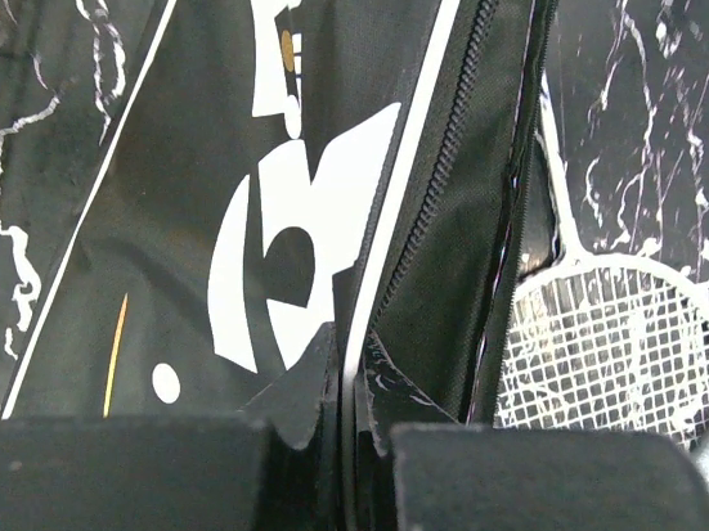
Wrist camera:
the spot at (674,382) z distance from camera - 313 millimetres
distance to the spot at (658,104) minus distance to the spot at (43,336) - 52 millimetres
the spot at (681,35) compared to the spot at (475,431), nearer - the spot at (475,431)
